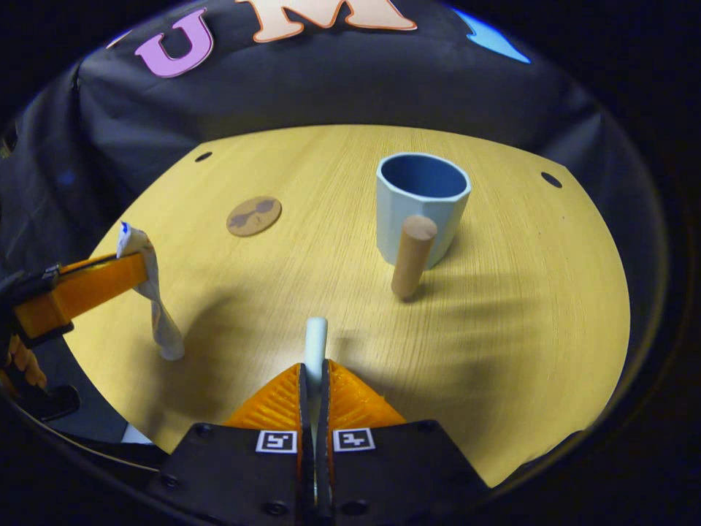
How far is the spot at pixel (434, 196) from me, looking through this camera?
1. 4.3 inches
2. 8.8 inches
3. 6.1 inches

2.

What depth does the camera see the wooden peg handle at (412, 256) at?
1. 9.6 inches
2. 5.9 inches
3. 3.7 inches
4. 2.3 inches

2.

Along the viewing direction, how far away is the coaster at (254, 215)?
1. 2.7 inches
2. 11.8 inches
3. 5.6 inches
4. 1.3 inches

2.

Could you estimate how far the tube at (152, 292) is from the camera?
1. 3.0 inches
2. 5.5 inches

2.

